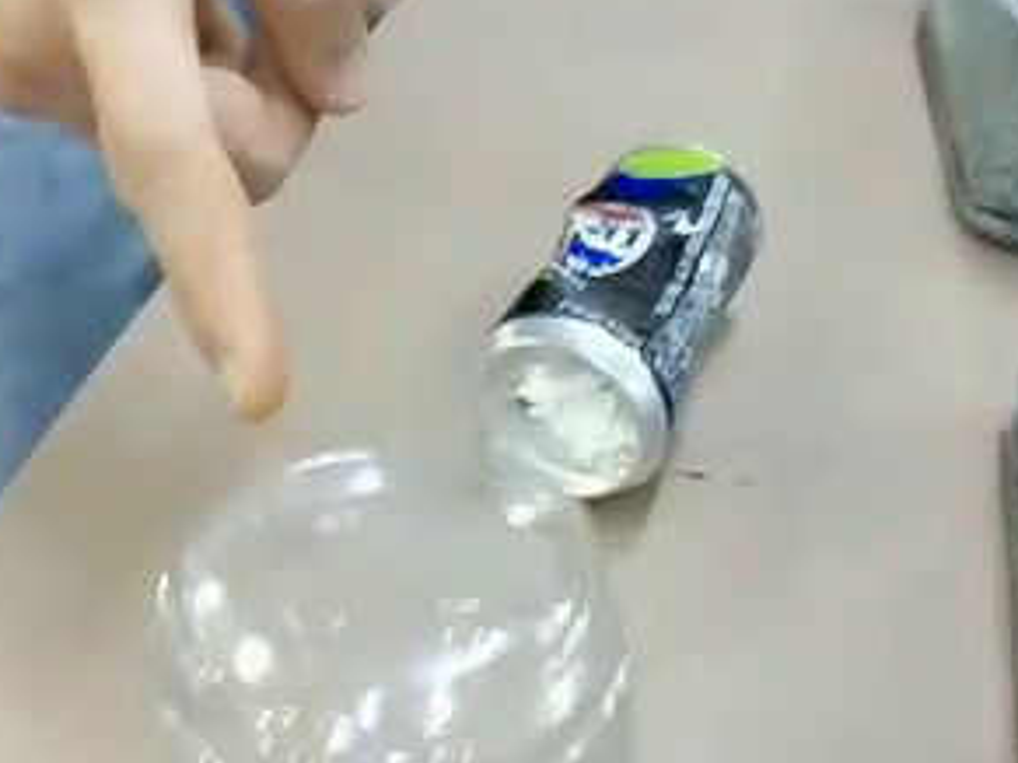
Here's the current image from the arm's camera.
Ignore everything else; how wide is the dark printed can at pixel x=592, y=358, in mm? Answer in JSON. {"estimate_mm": 48}
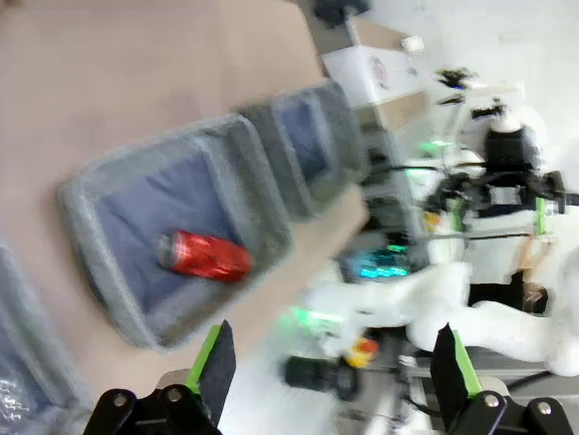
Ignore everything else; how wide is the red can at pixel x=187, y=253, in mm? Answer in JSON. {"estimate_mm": 59}
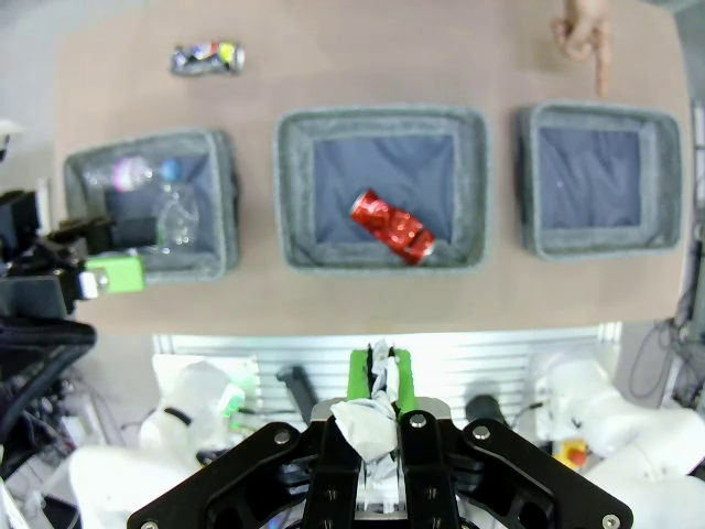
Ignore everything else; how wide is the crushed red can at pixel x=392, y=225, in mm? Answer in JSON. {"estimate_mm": 56}
